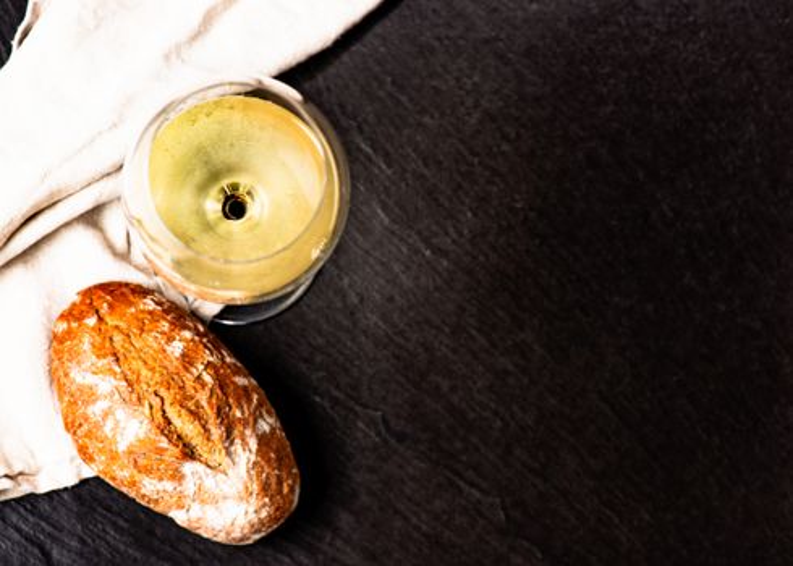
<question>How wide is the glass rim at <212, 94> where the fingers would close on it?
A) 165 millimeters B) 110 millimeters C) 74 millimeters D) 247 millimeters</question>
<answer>C</answer>
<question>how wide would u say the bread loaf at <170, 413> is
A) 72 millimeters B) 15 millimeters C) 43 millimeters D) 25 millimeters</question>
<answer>A</answer>
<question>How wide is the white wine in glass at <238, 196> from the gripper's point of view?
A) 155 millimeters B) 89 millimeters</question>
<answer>B</answer>
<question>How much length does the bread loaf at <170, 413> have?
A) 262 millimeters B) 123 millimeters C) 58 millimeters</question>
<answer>B</answer>
